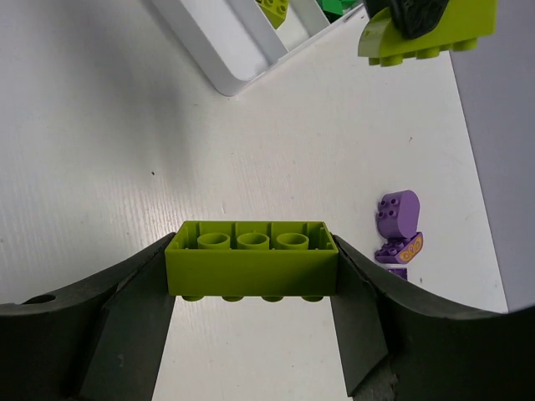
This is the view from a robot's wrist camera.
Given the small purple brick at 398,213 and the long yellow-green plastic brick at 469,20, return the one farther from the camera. That's the small purple brick.
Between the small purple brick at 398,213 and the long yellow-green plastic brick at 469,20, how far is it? Looks like 29.6 cm.
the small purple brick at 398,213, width Roughly 5.1 cm.
